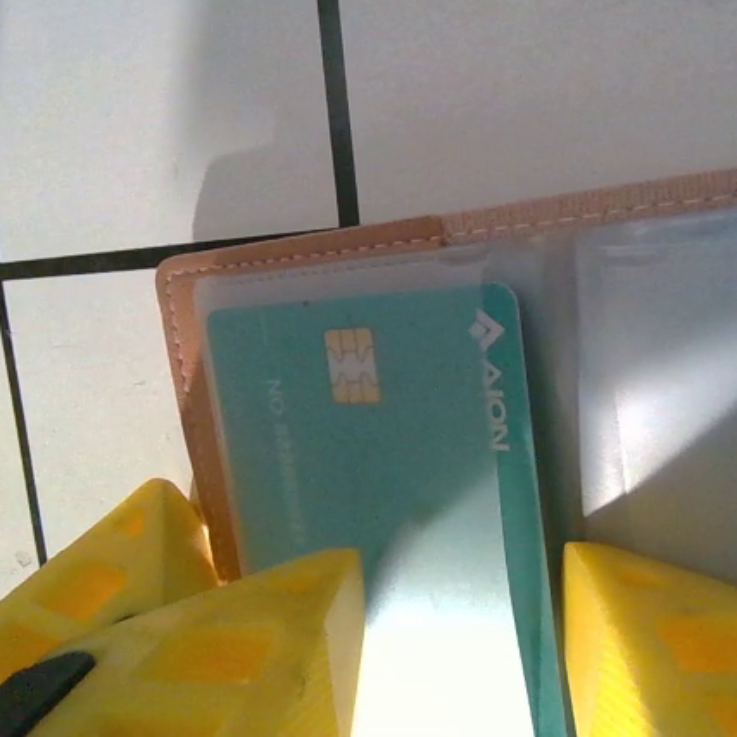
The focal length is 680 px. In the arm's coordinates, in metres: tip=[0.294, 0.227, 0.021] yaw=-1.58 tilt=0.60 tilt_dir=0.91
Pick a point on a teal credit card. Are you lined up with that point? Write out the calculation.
Teal credit card: pixel (396, 427)
Spot straight below the gripper: (465, 577)
Gap right in the picture ≈ -0.009 m
Gap up in the picture ≈ 0.021 m
Picture right, in the arm's axes = (cos(yaw), sin(yaw)) = (cos(-1.58), sin(-1.58)) = (-0.009, -1.000)
Picture up, in the arm's axes = (-sin(yaw), cos(yaw)) = (1.000, -0.009)
Move = gap right · picture right + gap up · picture up = -0.009 · (-0.009, -1.000) + 0.021 · (1.000, -0.009) = (0.021, 0.009) m
Target = tip + move = (0.294, 0.227) + (0.021, 0.009) = (0.315, 0.236) m
Length of the move = √(0.021² + 0.009²) = 0.023 m
Lined up (within 0.02 m)? 0.023 ≥ 0.02, so no
